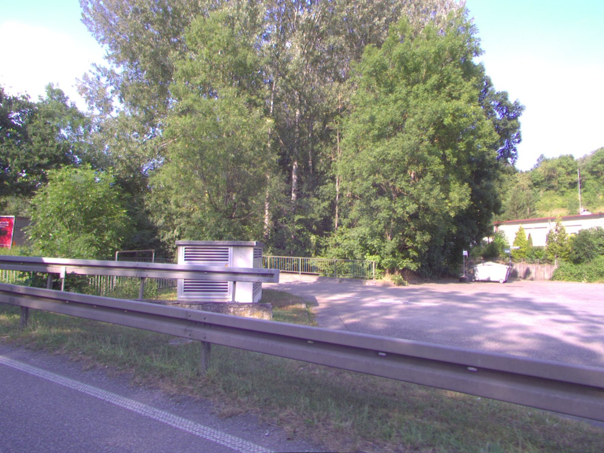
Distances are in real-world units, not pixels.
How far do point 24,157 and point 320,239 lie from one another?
23.1 metres

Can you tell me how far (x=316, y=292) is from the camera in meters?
16.4

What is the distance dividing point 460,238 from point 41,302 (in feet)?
95.0

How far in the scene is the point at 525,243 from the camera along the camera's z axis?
146 feet

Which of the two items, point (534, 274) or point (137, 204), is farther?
point (534, 274)

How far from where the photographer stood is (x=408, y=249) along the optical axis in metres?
23.6

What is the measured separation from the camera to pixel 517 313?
39.1 ft

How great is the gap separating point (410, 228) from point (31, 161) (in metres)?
21.9

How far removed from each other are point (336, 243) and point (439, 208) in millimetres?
12007

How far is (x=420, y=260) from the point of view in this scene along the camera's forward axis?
22.7 m

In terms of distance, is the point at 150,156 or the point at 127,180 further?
the point at 127,180

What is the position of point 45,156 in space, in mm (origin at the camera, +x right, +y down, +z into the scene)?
(-15276, -3999, 22412)

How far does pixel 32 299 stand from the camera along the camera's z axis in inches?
226

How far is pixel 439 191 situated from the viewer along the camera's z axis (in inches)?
717

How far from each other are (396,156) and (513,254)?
1379 inches

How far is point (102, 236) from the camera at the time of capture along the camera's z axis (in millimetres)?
15137

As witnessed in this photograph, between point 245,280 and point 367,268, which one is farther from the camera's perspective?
point 367,268

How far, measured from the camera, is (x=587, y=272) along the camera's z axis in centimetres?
3595

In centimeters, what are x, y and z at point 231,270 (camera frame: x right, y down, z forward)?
(-158, 96, 829)

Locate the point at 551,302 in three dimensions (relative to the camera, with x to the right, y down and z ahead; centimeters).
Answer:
(992, 292, 1454)

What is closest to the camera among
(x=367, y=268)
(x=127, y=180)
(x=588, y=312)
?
(x=588, y=312)

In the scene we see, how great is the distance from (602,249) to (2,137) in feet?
169

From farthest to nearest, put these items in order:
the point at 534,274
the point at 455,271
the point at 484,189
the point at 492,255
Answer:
1. the point at 492,255
2. the point at 534,274
3. the point at 455,271
4. the point at 484,189
